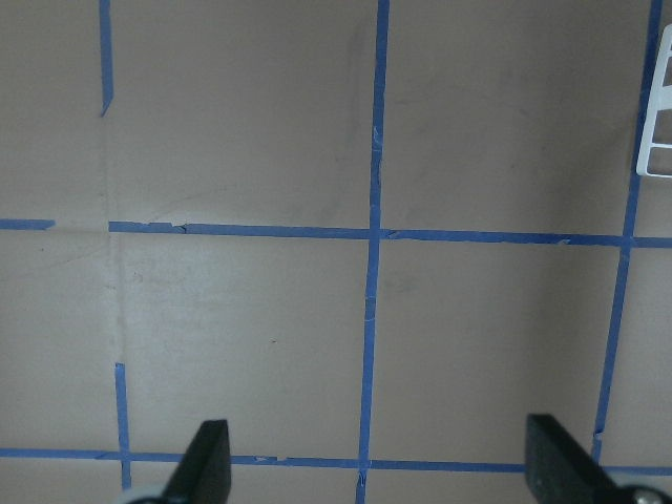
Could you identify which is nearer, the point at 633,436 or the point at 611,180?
the point at 611,180

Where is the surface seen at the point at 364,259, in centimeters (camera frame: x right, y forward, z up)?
(2.5, 46.3, -0.7)

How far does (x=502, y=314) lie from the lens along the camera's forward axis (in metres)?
0.47

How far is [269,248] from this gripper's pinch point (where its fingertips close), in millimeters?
317

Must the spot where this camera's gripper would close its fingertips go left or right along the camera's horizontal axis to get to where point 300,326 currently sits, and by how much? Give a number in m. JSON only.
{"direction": "left", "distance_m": 0.048}

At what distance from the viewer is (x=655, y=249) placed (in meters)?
0.46

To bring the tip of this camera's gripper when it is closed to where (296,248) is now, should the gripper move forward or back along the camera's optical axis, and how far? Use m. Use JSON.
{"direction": "forward", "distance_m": 0.301}

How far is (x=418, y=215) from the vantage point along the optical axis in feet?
1.49

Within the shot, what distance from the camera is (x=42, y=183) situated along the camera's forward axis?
1.484ft

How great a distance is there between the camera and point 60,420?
0.50 m

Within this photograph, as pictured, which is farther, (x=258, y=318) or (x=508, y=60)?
(x=258, y=318)

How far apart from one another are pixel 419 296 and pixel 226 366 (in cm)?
20.2

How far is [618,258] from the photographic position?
460 mm

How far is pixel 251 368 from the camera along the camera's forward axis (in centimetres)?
48.4

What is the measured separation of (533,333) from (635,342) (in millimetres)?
101

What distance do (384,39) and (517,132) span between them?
14.4 cm

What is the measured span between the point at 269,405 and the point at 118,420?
0.16 metres

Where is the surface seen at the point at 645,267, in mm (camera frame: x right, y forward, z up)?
(291, 461, -14)

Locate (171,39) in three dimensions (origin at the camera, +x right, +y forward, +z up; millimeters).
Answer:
(-146, 428, 187)

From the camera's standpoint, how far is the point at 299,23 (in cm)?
42.5

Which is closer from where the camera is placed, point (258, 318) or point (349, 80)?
point (349, 80)

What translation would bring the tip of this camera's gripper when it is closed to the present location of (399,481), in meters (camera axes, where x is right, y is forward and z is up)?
(0.052, 0.345, -0.180)

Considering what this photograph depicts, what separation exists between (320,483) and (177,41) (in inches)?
17.70

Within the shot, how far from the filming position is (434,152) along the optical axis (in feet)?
1.46

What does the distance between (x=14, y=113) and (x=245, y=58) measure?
0.22 metres
